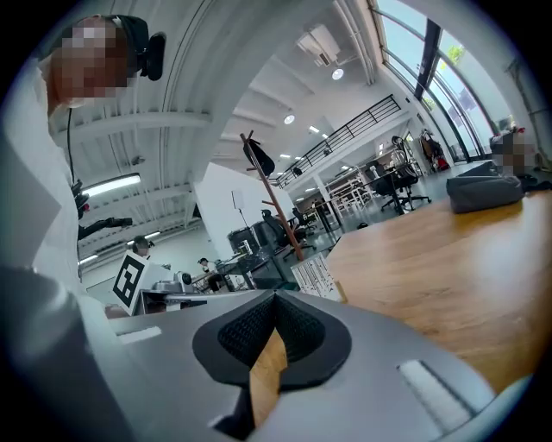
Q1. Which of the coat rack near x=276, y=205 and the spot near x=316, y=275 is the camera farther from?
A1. The coat rack

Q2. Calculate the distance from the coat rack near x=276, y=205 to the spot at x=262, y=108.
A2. Approx. 567 centimetres

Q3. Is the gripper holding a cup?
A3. No, there is no cup in the gripper.

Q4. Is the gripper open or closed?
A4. Open, with the tips touching or nearly so.

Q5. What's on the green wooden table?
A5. The table is brown; a grey pouch is on it.

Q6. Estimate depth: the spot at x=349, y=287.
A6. Approx. 33 centimetres

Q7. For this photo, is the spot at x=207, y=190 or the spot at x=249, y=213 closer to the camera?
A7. The spot at x=207, y=190

